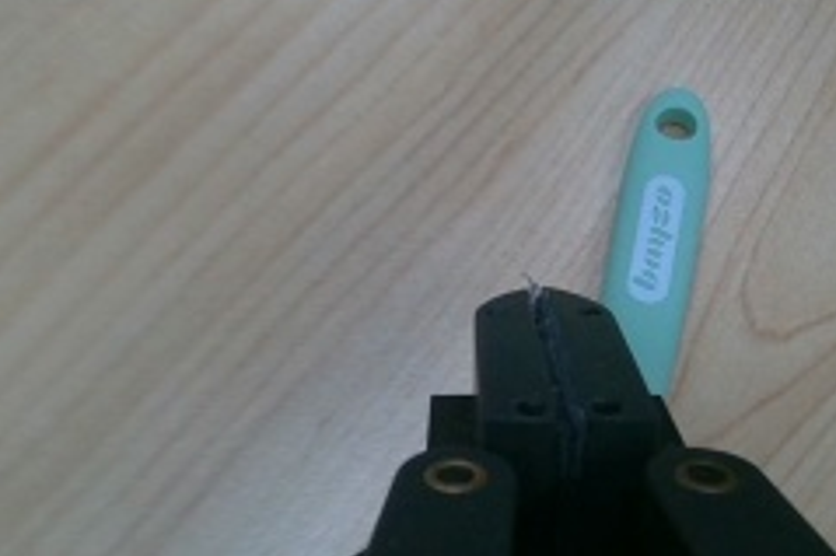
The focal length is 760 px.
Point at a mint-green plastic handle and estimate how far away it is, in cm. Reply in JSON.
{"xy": [666, 176], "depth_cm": 13.8}
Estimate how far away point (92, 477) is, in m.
0.131
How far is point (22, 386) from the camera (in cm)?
13.8
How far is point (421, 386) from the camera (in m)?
0.133
